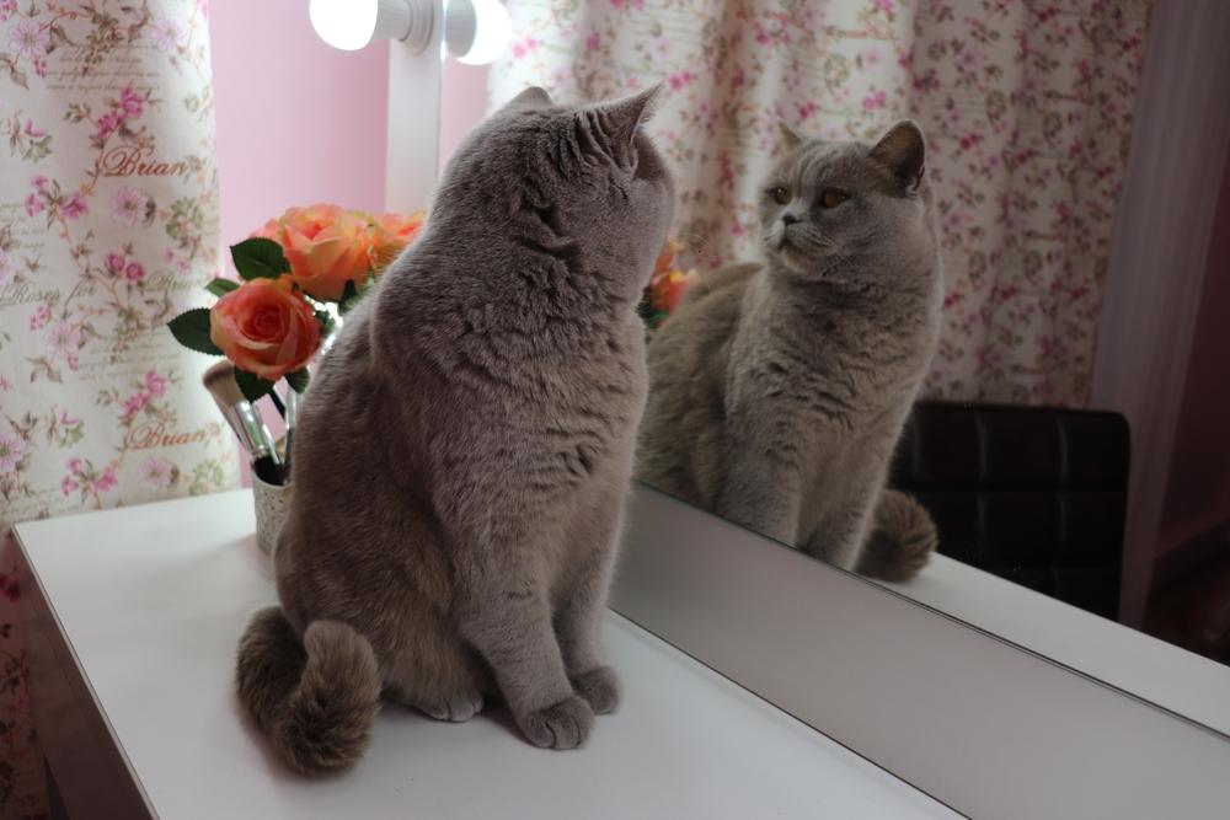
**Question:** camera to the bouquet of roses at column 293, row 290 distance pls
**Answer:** Around 814 millimetres.

